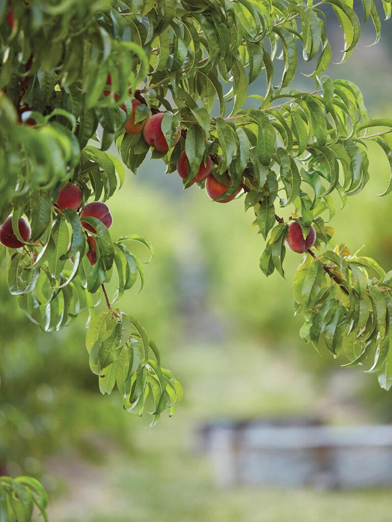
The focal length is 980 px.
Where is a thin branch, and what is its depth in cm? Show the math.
Location: (103, 284)
Edges: (84, 231), (115, 319)
Span in the image = √((115 − 84)² + (319 − 231)²) = 93 px
True span ≈ 17.1 cm
Distance = focal length × true span / span in the image = 980 × 17.1 / 93 = 180.2 cm
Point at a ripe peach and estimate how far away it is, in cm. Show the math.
Location: (157, 133)
Edges: (149, 116), (166, 151)
Span in the image = √((166 − 149)² + (151 − 116)²) = 39 px
True span ≈ 6.5 cm
Distance = focal length × true span / span in the image = 980 × 6.5 / 39 = 163.3 cm
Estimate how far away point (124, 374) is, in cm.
178.4
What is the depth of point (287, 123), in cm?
173.6
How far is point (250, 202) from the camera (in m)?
1.76
